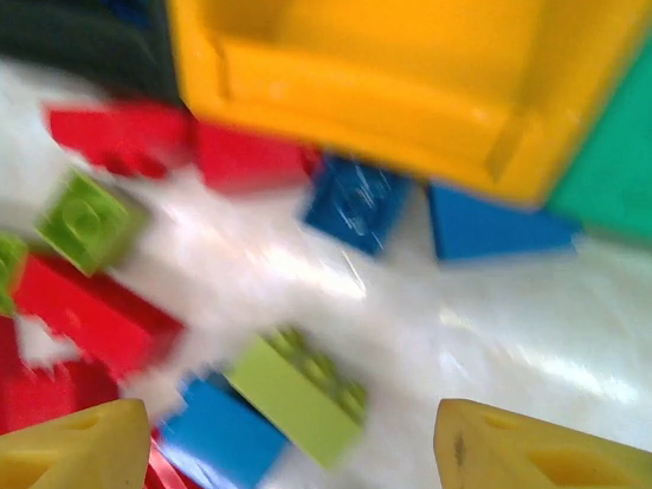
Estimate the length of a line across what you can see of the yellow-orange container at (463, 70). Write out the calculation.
True size ≈ 12.3 cm
Opposite edges: (180, 80), (615, 80)
Apparent size = 615 - 180 = 435 px
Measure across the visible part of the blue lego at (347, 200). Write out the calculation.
True size ≈ 3.1 cm
Opposite edges: (315, 189), (397, 219)
Apparent size = √((397 - 315)² + (219 - 189)²) = 87 px
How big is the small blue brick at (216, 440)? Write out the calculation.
True size ≈ 3.6 cm
Opposite edges: (180, 413), (263, 475)
Apparent size = √((263 - 180)² + (475 - 413)²) = 104 px
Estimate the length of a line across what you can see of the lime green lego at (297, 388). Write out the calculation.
True size ≈ 4.6 cm
Opposite edges: (250, 347), (355, 438)
Apparent size = √((355 - 250)² + (438 - 347)²) = 139 px
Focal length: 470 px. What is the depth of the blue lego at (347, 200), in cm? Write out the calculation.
Distance = focal length × true size / apparent size = 470 × 3.1 / 87 = 16.7 cm
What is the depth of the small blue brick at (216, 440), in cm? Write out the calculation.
Distance = focal length × true size / apparent size = 470 × 3.6 / 104 = 16.3 cm
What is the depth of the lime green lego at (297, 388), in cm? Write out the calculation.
Distance = focal length × true size / apparent size = 470 × 4.6 / 139 = 15.6 cm
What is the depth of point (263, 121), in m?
0.155
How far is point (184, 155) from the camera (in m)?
0.184
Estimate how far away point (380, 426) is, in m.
0.179
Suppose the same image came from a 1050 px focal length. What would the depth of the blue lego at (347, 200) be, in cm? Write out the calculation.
Distance = focal length × true size / apparent size = 1050 × 3.1 / 87 = 37.4 cm
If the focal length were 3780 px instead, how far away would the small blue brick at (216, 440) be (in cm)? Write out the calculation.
Distance = focal length × true size / apparent size = 3780 × 3.6 / 104 = 130.8 cm
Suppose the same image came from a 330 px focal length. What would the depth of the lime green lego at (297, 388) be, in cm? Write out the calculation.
Distance = focal length × true size / apparent size = 330 × 4.6 / 139 = 10.9 cm
